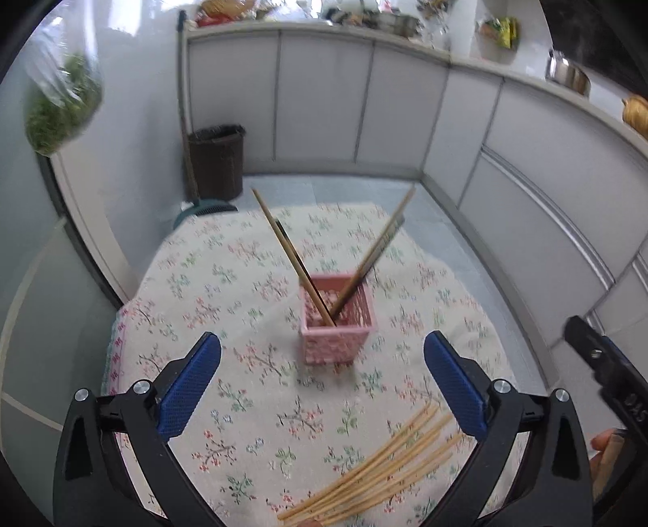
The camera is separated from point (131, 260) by 54.2 centimeters.
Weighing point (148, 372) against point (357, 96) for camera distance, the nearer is point (148, 372).
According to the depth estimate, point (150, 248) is 67.1 centimeters from the camera.
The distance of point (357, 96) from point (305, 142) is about 33.7 centimeters.
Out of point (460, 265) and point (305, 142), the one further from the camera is point (305, 142).
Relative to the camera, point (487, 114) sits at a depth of 70.3 centimeters.
